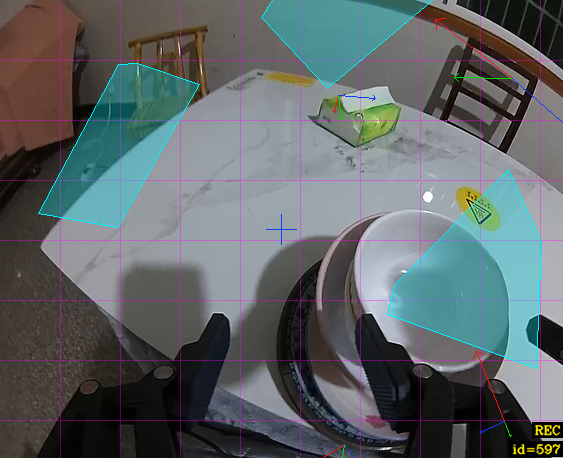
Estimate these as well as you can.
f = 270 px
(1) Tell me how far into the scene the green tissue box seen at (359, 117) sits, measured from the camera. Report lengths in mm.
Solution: Somewhere near 410 millimetres.
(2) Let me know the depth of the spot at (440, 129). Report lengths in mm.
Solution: 532 millimetres from the camera.
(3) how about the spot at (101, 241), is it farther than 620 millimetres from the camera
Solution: no
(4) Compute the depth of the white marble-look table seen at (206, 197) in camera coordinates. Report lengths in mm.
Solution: Roughly 347 millimetres.
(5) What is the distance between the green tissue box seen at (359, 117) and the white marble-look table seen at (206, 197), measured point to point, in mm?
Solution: That's roughly 279 millimetres.
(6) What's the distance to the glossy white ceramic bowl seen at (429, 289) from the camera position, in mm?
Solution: Roughly 188 millimetres.
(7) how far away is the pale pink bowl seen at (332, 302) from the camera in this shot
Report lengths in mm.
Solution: It's 157 millimetres away.
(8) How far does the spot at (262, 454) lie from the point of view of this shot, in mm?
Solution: I'd say 197 millimetres.
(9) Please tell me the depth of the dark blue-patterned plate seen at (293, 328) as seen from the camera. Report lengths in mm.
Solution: Estimated at 216 millimetres.
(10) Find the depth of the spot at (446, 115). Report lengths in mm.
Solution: Roughly 900 millimetres from the viewpoint.
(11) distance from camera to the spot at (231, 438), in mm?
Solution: Estimated at 226 millimetres.
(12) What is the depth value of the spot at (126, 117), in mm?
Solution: Somewhere near 1696 millimetres.
